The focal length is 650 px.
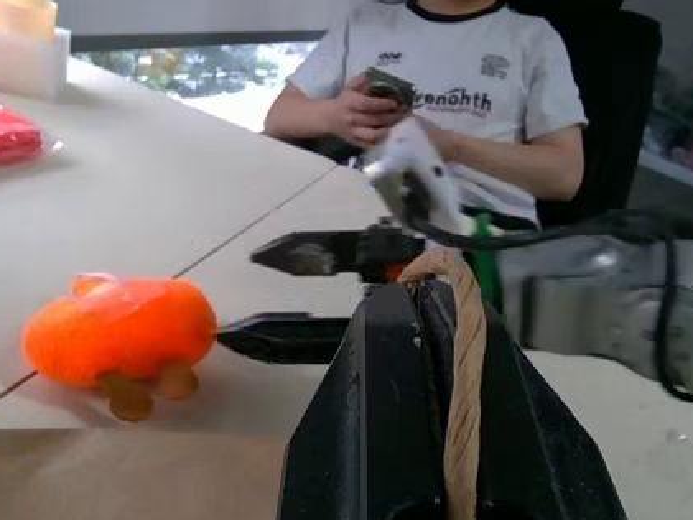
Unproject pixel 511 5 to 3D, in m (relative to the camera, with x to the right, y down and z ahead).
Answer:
(0.297, -0.459, 1.175)

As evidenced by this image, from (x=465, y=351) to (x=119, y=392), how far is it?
0.895ft

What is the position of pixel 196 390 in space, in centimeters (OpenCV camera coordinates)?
(-7.7, 6.8, 33.9)

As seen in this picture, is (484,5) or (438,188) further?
(484,5)

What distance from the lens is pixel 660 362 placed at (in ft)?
0.974

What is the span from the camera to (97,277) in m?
0.358

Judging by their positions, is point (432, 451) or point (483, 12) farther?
point (483, 12)

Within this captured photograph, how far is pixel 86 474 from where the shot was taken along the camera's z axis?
0.882 ft

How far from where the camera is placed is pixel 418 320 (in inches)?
3.21

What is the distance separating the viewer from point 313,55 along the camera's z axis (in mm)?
1195

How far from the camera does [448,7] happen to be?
1128mm

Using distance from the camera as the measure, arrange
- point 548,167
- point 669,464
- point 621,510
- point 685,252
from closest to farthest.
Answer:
1. point 621,510
2. point 685,252
3. point 669,464
4. point 548,167

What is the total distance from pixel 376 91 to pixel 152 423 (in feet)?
2.297

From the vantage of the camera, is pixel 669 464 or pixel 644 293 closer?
pixel 644 293

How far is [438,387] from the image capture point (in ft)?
0.227

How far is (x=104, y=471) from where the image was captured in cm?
27.2

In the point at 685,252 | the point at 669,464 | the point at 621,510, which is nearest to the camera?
the point at 621,510

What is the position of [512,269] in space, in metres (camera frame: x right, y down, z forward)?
(0.079, 0.004, 0.311)

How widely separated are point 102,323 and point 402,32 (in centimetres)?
95.2

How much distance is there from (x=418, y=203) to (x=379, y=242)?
0.096 ft

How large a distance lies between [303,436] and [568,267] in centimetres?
26.0

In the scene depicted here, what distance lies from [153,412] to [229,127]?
0.488m

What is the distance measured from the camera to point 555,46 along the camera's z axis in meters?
1.111
